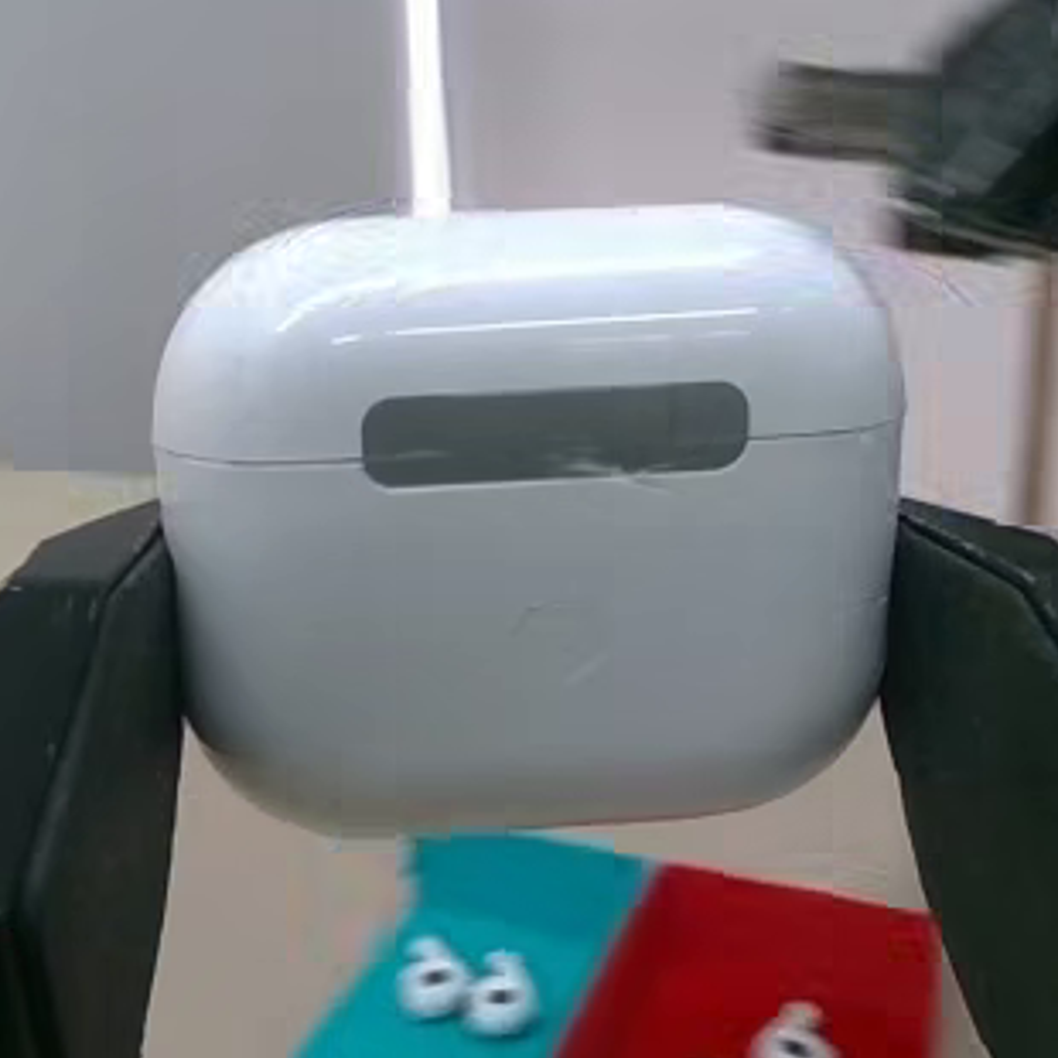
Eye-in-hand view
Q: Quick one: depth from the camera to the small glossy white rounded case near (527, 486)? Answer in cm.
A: Close to 8.7 centimetres.
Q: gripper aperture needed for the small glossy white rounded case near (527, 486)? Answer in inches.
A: roughly 1.9 inches
